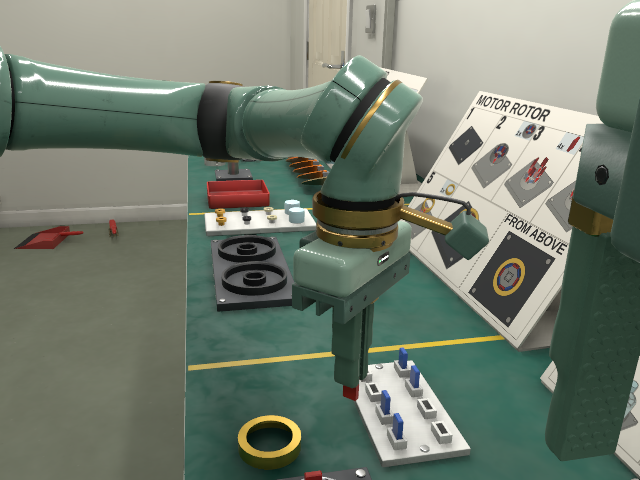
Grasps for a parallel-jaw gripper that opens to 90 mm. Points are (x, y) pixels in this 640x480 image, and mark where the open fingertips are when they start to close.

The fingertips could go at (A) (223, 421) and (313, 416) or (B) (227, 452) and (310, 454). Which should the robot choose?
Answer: B

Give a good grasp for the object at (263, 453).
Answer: [[226, 446], [312, 442]]

